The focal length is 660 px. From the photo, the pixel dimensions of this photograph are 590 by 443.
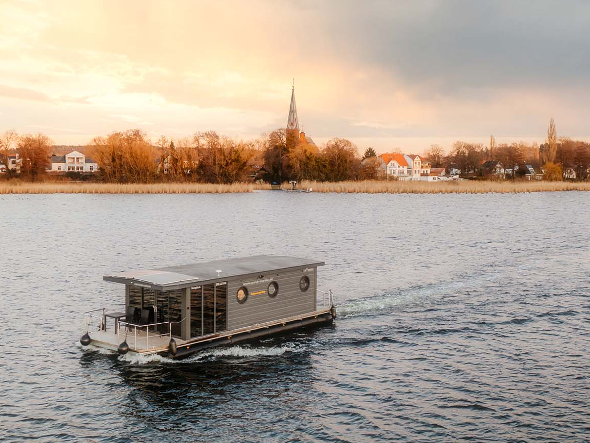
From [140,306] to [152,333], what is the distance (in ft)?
5.87

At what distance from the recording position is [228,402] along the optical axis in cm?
2504

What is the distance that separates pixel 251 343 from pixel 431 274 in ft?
81.5

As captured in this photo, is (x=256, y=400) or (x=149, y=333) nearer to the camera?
(x=256, y=400)

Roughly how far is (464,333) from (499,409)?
1153 cm

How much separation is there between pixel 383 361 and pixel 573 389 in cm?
815

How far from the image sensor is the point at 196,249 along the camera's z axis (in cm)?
6497

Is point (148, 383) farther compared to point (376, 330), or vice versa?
point (376, 330)

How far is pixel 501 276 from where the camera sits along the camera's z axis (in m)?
53.9

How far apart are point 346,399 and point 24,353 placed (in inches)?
634

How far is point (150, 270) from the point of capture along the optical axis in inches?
1343

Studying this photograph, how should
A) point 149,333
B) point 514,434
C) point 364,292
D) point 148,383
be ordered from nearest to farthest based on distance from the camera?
point 514,434, point 148,383, point 149,333, point 364,292

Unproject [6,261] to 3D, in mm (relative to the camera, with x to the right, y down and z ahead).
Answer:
(-26441, 3722, 59703)

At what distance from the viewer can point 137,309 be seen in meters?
33.1

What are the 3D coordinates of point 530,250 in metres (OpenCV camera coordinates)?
(24.52, 3.08, 69.37)

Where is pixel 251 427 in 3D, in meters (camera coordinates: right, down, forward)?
(-1.52, 7.16, 22.70)

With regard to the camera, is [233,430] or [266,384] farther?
[266,384]

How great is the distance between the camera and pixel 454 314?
40319 mm

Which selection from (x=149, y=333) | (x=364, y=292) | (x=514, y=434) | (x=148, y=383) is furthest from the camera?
(x=364, y=292)

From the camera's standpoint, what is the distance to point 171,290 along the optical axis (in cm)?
3040

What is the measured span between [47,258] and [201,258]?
15698 mm

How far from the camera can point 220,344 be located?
105ft

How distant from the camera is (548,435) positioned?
22090 mm
